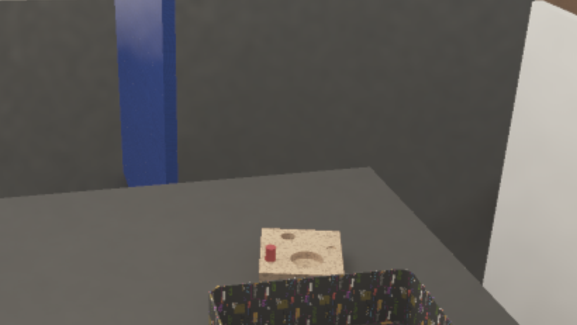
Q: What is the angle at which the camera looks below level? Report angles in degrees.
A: 23
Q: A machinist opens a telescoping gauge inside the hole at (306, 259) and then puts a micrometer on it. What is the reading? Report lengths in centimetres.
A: 4.4
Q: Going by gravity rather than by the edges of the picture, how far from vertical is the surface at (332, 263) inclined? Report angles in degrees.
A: 90
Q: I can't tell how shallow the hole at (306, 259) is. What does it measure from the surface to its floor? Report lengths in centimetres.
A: 1.2
